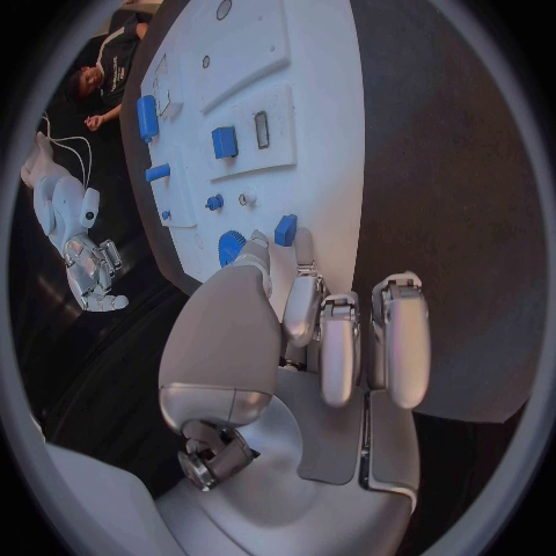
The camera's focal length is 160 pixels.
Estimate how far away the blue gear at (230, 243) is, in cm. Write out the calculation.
Real span ≈ 4.3 cm
Edge pixels: (220, 261), (237, 232)
Span in pixels = sqrt((237 - 220)^2 + (261 - 232)^2) = 34 px
Distance from the camera = focal length * real span / span in pixels = 160 * 4.3 / 34 = 20.2 cm
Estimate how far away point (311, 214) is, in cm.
13.5
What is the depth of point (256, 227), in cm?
17.4
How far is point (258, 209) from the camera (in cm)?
16.0
